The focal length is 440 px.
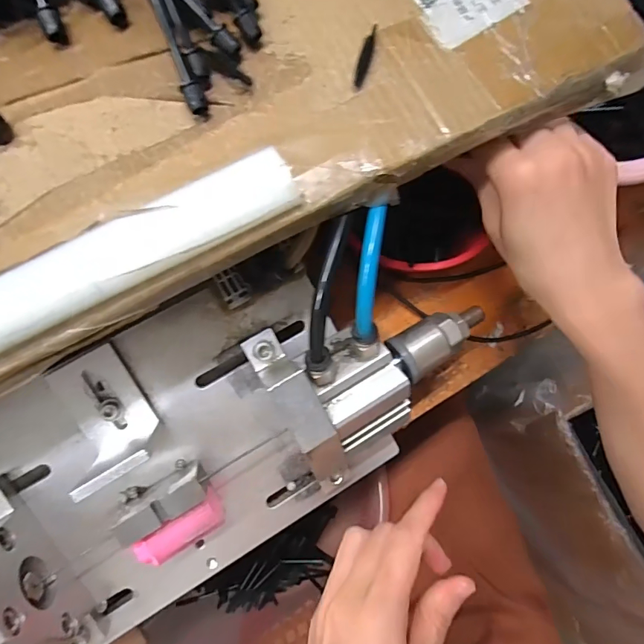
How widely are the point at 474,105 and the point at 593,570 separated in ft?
2.254

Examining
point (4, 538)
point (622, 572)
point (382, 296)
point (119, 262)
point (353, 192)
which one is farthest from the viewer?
point (622, 572)

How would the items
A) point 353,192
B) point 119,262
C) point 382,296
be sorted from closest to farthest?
1. point 119,262
2. point 353,192
3. point 382,296

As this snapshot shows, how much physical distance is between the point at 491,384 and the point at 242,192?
2.144 feet

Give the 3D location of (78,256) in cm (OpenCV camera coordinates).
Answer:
(-9.4, -2.5, 17.1)

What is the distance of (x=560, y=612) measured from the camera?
0.706 m

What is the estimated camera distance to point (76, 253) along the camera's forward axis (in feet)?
0.562

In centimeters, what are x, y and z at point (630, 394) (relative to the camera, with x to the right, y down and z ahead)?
(17.9, 4.2, 25.5)

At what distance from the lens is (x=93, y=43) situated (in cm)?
20.3

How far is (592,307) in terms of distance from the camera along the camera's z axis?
237 mm

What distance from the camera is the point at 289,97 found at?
20.3cm

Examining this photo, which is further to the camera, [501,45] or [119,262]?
[501,45]

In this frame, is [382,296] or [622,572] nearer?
[382,296]

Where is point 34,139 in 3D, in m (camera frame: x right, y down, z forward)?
(-0.126, -0.080, 0.194)

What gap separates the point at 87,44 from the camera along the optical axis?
0.664 ft

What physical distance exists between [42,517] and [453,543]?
0.340 m

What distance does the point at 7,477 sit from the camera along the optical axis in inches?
9.69

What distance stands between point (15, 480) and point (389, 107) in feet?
0.925

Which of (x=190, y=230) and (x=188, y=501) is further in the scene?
(x=188, y=501)

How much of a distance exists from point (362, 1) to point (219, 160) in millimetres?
110

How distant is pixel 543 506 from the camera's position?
680mm

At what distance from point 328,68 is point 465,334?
161 millimetres

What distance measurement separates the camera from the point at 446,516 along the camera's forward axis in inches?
16.73
